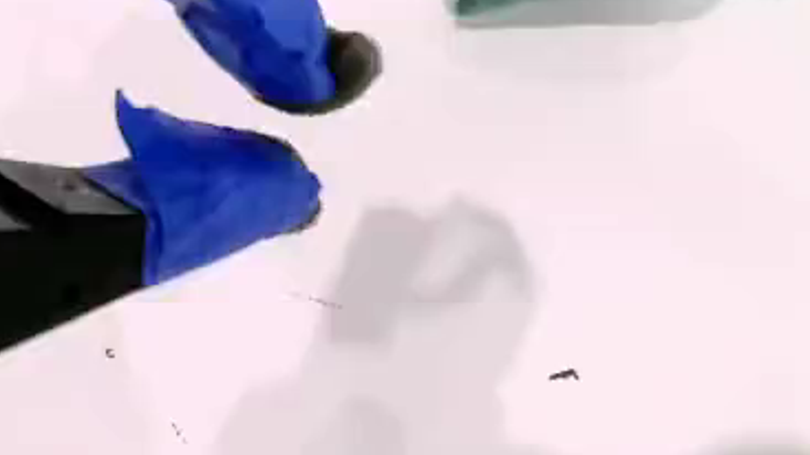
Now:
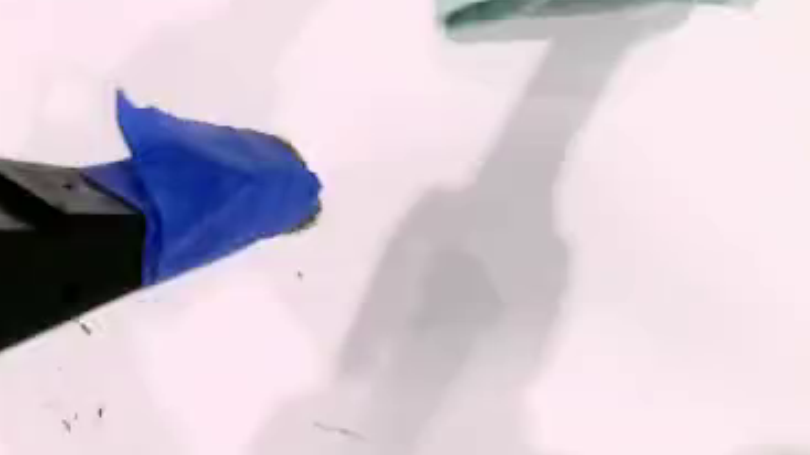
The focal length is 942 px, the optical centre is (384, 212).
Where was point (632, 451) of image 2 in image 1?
[611, 446]
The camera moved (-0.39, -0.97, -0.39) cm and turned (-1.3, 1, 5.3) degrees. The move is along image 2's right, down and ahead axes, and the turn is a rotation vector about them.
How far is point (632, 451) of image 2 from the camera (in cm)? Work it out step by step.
In image 1: (611, 446)
Lens distortion: too large to triangulate
Depth by eye ≈ 16.6 cm
